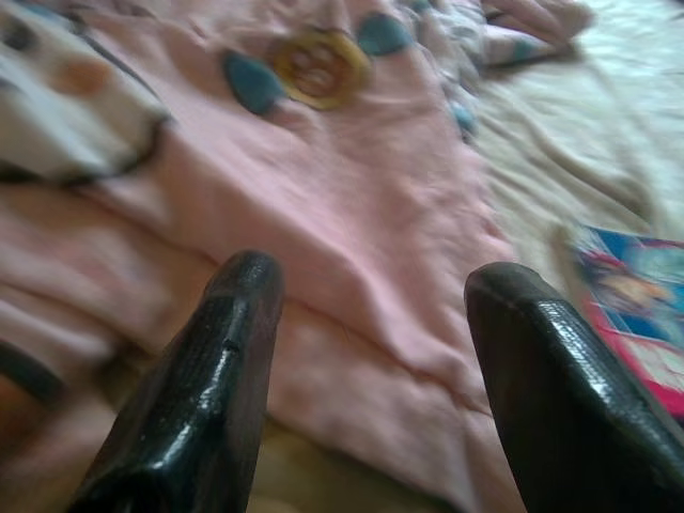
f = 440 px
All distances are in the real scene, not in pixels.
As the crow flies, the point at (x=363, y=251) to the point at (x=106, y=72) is one hundred sixty-nine millimetres.
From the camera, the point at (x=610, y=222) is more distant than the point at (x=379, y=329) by one hundred fifty-one millimetres.
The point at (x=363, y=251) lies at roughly two hundred fifty-four millimetres from the camera.
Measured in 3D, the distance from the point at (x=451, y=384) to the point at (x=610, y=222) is two hundred fifty-four millimetres.
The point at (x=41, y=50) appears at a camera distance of two hundred nineteen millimetres.
